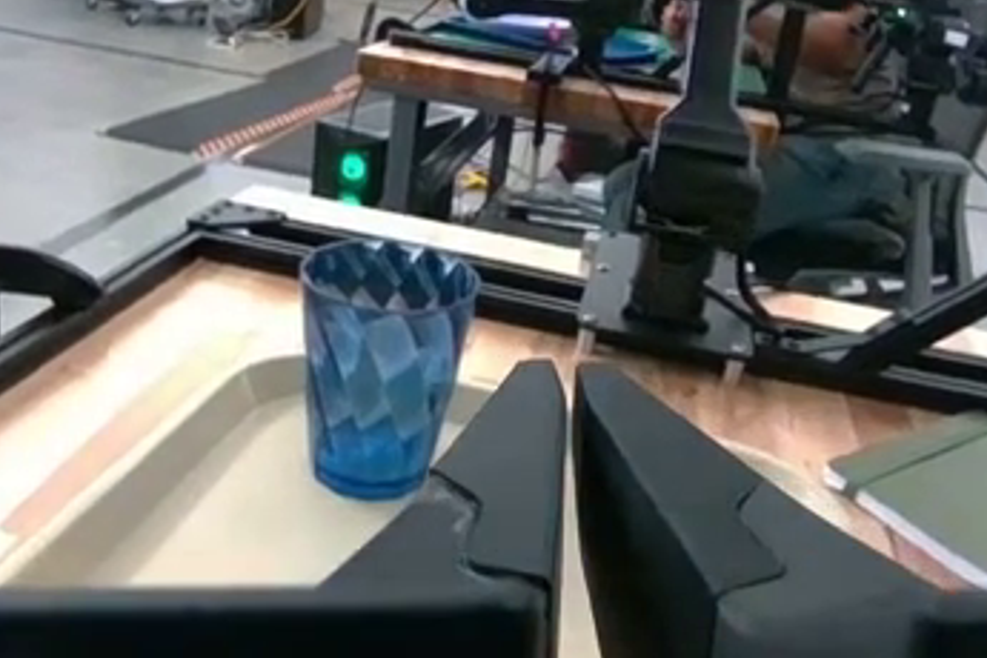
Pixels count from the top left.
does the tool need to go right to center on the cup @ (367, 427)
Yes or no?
No

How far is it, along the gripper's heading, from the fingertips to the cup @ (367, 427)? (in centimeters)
28.6

